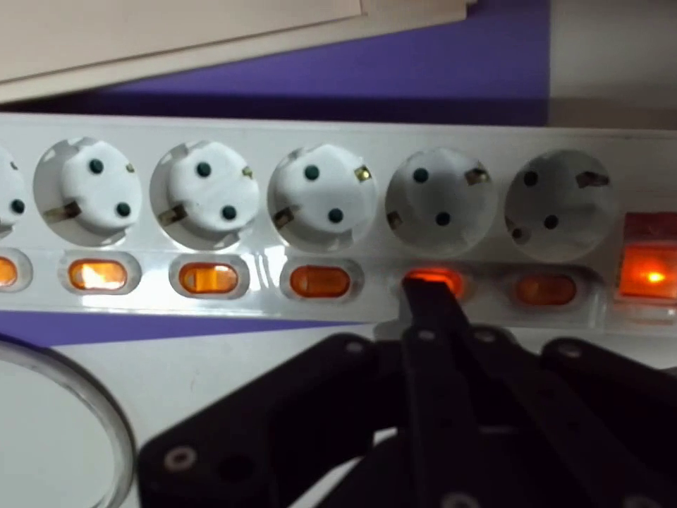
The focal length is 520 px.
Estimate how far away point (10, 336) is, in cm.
24.1
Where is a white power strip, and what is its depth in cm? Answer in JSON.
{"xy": [264, 255], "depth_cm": 19.1}
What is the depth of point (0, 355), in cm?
23.6
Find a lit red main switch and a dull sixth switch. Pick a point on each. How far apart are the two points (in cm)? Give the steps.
Lit red main switch: at (653, 271), depth ≈ 19.2 cm
Dull sixth switch: at (545, 289), depth ≈ 19.2 cm
Offset across the image ≈ 4.1 cm
Depth offset = 19.2 - 19.2 = 0.0 cm
Straight-line distance = √(offset across the image² + depth offset²) = √(4.1² + 0.0²) = 4.1 cm
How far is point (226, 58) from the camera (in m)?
0.19
